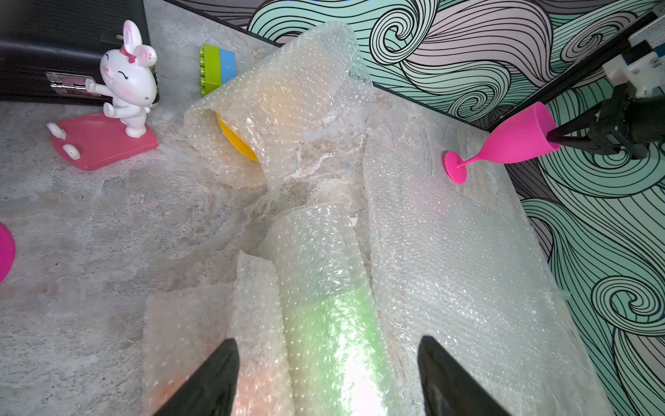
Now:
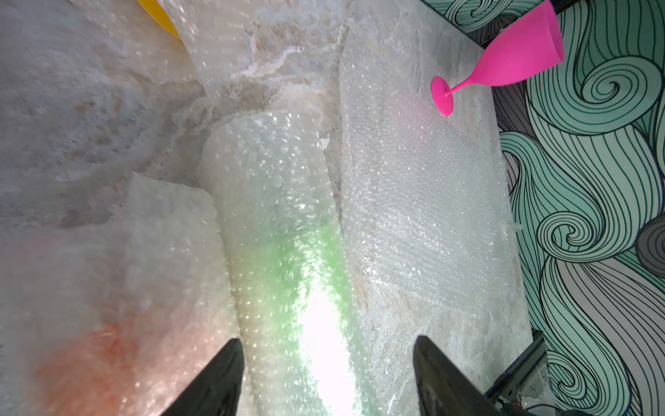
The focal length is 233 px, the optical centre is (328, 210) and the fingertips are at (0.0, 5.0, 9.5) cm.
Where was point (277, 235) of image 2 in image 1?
[322, 295]
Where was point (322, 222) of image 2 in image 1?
[356, 284]
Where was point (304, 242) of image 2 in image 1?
[342, 300]
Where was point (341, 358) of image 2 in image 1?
[378, 412]
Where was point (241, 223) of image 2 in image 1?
[295, 285]
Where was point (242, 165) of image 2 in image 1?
[297, 243]
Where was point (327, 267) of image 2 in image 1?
[362, 322]
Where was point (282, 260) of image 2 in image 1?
[325, 315]
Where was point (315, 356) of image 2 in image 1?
[355, 407]
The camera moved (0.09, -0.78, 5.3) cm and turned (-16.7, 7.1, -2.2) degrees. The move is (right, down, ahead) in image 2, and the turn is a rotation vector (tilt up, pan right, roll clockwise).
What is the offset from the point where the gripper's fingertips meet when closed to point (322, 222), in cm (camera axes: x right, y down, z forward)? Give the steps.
In image 1: (356, 284)
Lens distortion: small
With the camera's turn undone = (356, 284) rotated by (16.7, -7.1, 2.2) degrees = (325, 214)
Disparity in y = 214 - 222 = -8 px, too small to triangulate
Depth: about 17.6 cm
Right of the camera = (x - centre x) * depth / focal length = (322 - 328) * 17.6 / 233 = -0.5 cm
Down from the camera = (y - centre y) * depth / focal length = (222 - 210) * 17.6 / 233 = 0.9 cm
Offset = (right, down, depth) - fingertips = (-0.5, 0.9, 17.6) - (0.0, 5.0, 9.5) = (-0.5, -4.1, 8.1) cm
Between the fingers? no
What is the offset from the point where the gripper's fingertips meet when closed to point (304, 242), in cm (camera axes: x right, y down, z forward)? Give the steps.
In image 1: (342, 300)
Lens distortion: small, but non-square pixels can throw off triangulation
Depth: about 16.5 cm
Right of the camera: about -1.7 cm
Down from the camera: about 2.1 cm
Offset = (right, down, depth) - fingertips = (-1.7, 2.1, 16.5) - (0.0, 5.0, 9.5) = (-1.7, -2.9, 7.0) cm
Between the fingers? no
